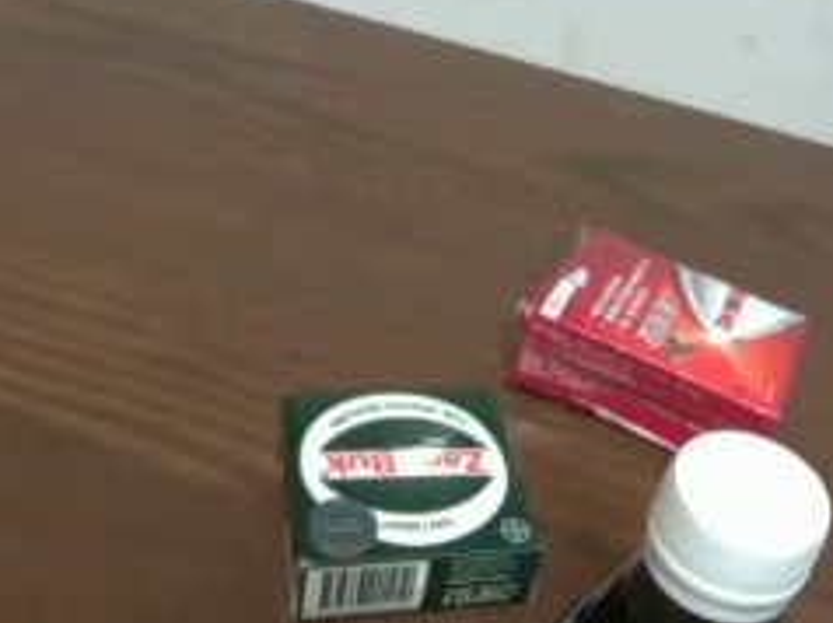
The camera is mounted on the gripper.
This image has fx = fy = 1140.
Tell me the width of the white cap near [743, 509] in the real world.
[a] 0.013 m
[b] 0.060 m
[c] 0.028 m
c
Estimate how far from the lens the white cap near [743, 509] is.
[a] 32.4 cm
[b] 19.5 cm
b
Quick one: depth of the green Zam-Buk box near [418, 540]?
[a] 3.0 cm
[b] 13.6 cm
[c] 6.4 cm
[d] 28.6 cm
d
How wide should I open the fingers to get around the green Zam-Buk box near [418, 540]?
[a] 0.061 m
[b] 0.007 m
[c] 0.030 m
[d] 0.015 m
a
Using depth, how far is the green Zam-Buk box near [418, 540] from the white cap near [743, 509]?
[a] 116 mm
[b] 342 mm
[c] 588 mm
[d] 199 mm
a
